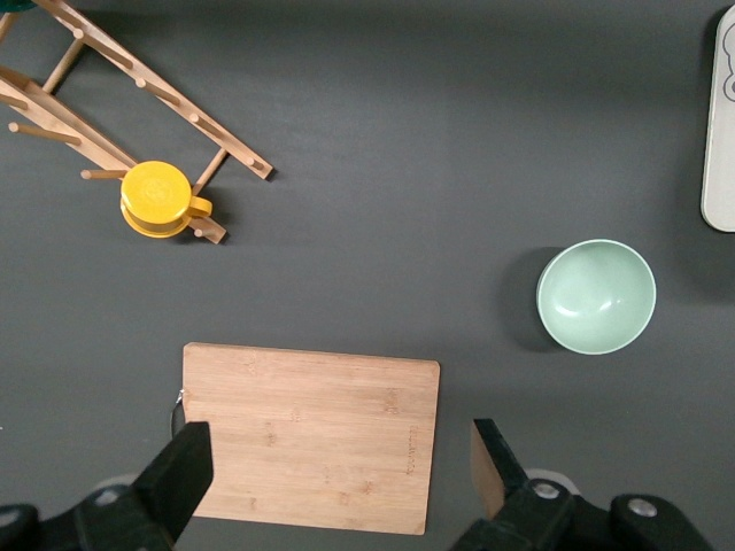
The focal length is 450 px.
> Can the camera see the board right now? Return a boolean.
true
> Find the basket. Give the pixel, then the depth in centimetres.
I can't find the basket in this picture.
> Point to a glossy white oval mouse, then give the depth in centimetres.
I don't see a glossy white oval mouse.
